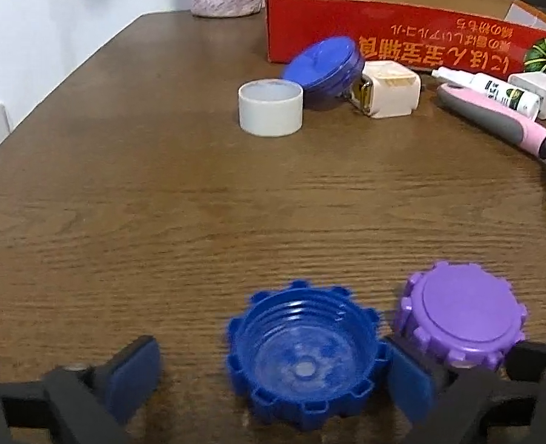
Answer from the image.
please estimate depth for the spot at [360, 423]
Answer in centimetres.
Measured from the camera, the spot at [360, 423] is 13.7 cm away.
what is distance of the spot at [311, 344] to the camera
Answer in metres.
In camera coordinates, the spot at [311, 344] has a depth of 0.146 m.
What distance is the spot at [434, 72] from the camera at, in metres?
The camera is separated from the spot at [434, 72] by 0.359 m.
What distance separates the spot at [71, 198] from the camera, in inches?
The spot at [71, 198] has a depth from the camera of 9.6 in.
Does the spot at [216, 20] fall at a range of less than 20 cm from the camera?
No
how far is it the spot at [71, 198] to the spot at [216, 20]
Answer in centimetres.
The distance from the spot at [71, 198] to the spot at [216, 20] is 43.4 cm.
